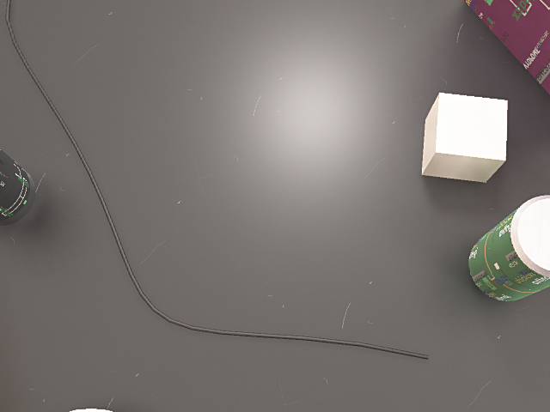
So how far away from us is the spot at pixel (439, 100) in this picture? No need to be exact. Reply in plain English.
As far as I can tell, the spot at pixel (439, 100) is 581 millimeters from the camera.
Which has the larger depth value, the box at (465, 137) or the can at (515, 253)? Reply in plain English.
Between the can at (515, 253) and the box at (465, 137), the one that lies farther from the camera is the box.
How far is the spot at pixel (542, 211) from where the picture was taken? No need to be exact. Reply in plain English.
Measured from the camera, the spot at pixel (542, 211) is 485 millimeters away.
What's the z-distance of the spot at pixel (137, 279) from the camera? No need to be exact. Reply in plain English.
Seen from the camera, the spot at pixel (137, 279) lies at a depth of 597 millimeters.
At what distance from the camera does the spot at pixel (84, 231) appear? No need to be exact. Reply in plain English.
The distance from the camera to the spot at pixel (84, 231) is 612 millimeters.
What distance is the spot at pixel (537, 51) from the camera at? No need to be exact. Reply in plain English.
In camera coordinates, the spot at pixel (537, 51) has a depth of 626 millimeters.
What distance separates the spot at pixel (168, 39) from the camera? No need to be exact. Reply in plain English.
The camera is separated from the spot at pixel (168, 39) by 673 millimeters.
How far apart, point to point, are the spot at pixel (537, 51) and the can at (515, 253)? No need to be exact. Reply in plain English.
distance from the spot at pixel (537, 51) to the can at (515, 253) is roughly 251 millimeters
